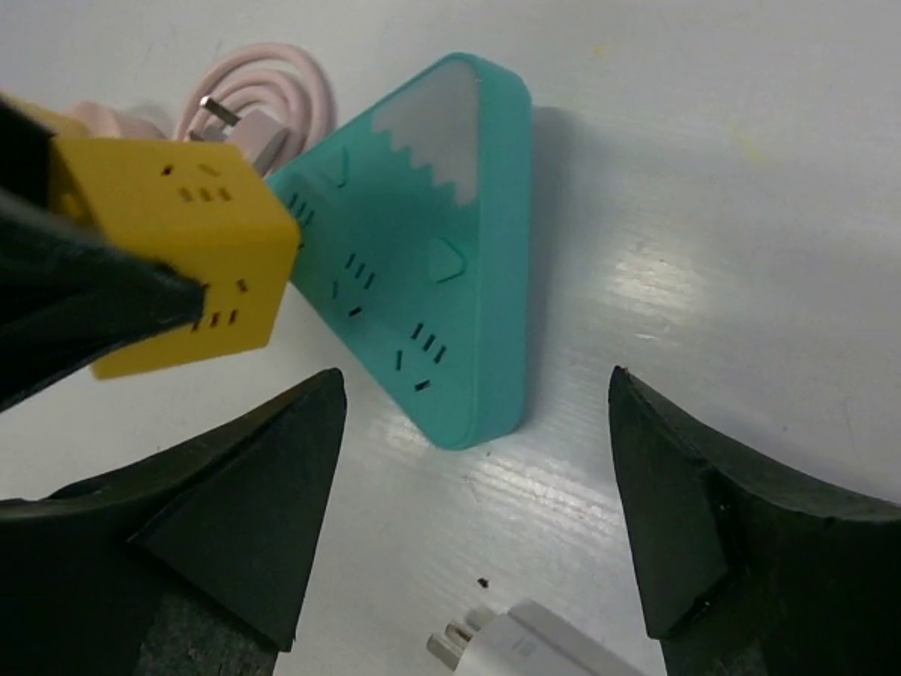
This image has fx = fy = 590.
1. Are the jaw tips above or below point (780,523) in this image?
above
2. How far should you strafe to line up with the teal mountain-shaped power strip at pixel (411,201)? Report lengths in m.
left 0.025 meters
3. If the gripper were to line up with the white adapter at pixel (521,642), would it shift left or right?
right
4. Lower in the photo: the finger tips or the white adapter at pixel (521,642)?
the white adapter at pixel (521,642)
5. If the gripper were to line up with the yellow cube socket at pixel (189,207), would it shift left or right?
left
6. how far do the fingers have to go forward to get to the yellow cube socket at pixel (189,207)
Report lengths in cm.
about 6.2 centimeters
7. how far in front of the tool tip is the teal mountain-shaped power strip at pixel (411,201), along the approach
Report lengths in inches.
about 3.2 inches
